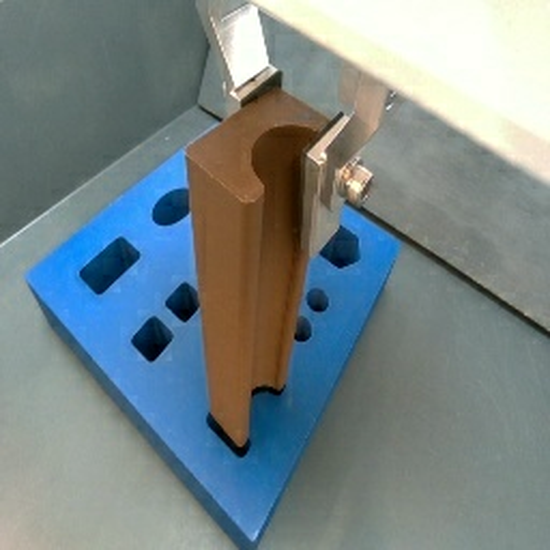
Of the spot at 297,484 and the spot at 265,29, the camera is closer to the spot at 297,484.
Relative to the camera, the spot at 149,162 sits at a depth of 42.3 cm.
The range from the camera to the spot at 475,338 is 32.8 cm.
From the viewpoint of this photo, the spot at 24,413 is 25.7 cm away.
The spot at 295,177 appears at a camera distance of 13.5 cm.
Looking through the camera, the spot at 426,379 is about 30.0 cm away.
